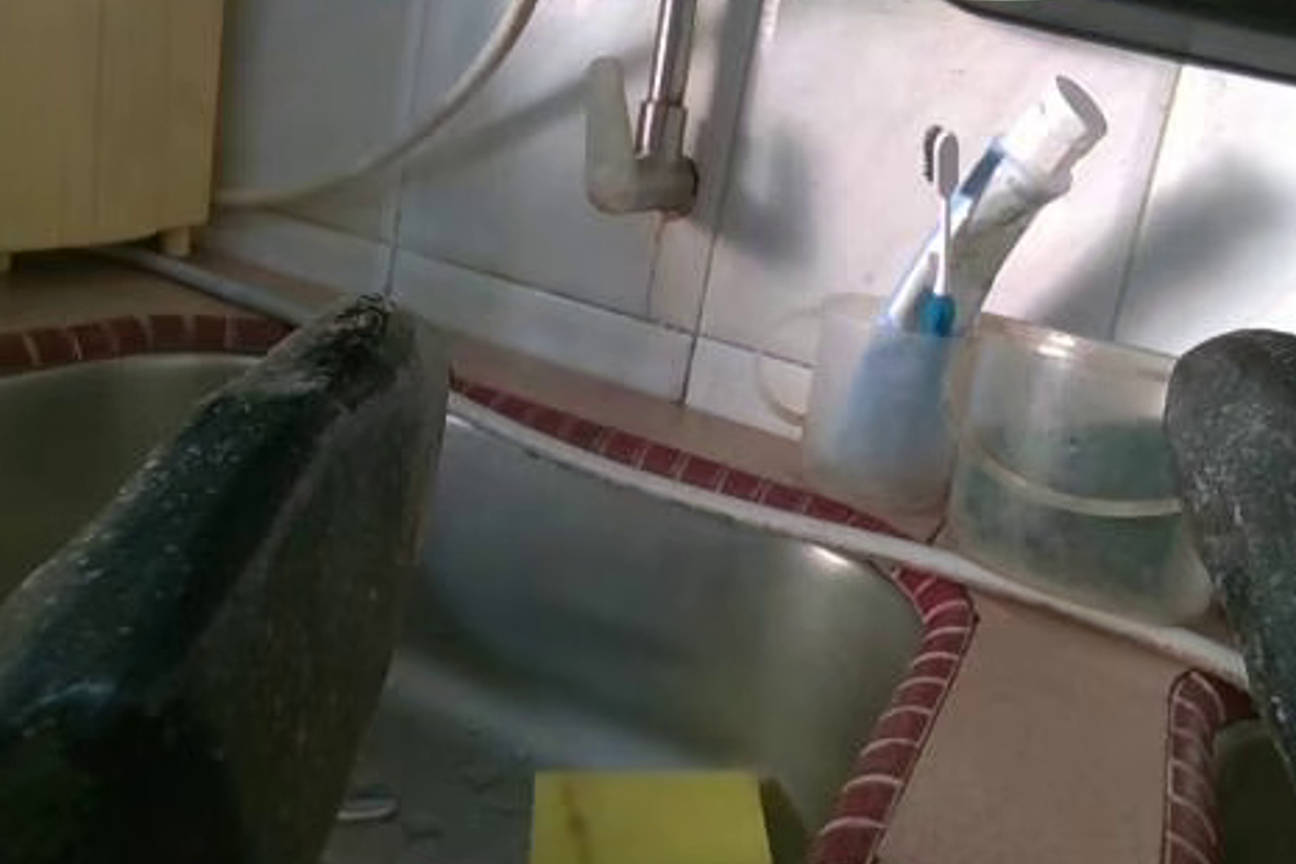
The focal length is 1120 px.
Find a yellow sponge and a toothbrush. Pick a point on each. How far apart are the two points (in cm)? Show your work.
Yellow sponge: pixel (636, 857), depth ≈ 43.3 cm
Toothbrush: pixel (940, 146), depth ≈ 41.0 cm
Offset in the image plane ≈ 29.5 cm
Depth offset = 43.3 - 41.0 = 2.3 cm
Total distance = √(offset in the image plane² + depth offset²) = √(29.5² + 2.3²) = 29.6 cm
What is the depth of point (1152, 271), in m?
0.482
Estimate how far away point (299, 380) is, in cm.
7.6
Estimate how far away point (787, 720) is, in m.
0.463
